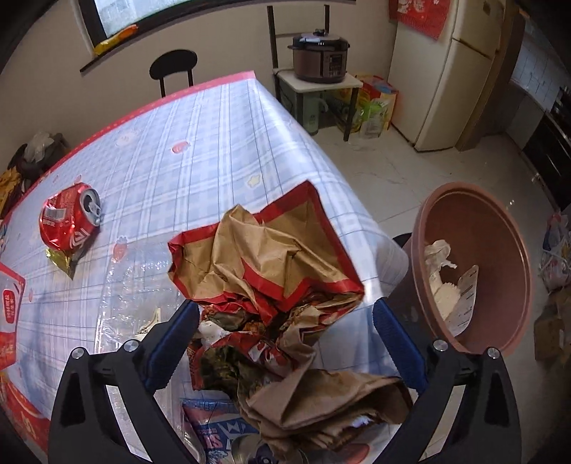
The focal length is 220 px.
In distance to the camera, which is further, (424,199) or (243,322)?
(424,199)

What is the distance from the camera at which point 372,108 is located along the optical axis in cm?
108.3

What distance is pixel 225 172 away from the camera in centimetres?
23.1

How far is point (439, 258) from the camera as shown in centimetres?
31.8

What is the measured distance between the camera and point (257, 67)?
3.311 ft

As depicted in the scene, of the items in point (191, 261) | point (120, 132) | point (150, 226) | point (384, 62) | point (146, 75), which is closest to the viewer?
point (191, 261)

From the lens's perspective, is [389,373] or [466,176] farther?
[466,176]

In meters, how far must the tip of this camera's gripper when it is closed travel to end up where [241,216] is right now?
0.057

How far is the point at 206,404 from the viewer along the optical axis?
12.5 cm

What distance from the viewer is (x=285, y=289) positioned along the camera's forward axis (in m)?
0.108

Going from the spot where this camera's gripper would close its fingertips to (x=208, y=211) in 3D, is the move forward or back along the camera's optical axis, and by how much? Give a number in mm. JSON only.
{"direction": "forward", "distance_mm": 81}

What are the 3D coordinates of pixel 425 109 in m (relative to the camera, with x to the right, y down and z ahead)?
(0.856, -0.773, 0.954)

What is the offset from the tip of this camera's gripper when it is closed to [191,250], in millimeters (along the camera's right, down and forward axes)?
(-62, -28, 5)

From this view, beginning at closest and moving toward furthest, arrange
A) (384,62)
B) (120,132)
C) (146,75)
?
(120,132)
(146,75)
(384,62)

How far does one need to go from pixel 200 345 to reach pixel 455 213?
37.9 centimetres

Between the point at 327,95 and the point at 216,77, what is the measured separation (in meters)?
0.705

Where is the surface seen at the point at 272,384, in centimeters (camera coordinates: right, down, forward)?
(-0.6, 7.0, 8.7)

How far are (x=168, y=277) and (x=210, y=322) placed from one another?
0.324ft

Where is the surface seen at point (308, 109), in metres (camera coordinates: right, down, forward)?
(0.143, -0.744, 1.124)

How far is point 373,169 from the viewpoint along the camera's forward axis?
3.819 feet

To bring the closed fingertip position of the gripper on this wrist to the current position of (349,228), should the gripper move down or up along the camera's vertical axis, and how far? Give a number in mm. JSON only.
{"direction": "up", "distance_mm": 43}

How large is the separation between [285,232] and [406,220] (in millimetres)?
1095

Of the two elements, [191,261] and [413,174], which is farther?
[413,174]

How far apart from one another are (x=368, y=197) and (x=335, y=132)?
0.554m

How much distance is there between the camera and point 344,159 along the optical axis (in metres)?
1.206

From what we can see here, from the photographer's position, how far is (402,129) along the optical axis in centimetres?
124.9

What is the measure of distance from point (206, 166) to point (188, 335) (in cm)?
20.4
